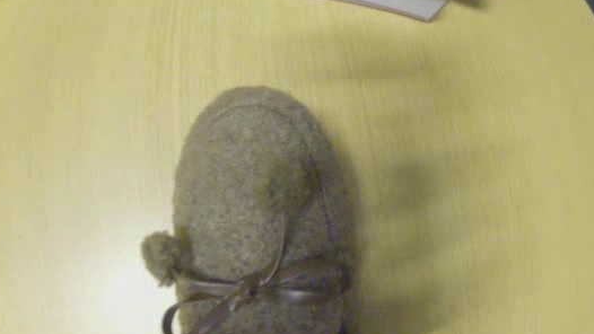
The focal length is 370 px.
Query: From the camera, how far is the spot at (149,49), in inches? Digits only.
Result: 9.0
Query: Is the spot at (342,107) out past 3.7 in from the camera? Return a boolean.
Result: true
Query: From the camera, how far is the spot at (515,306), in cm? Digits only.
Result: 21.5
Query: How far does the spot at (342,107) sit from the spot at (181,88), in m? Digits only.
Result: 0.103
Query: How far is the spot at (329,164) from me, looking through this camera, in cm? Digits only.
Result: 17.0
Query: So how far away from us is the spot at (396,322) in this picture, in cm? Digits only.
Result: 20.7
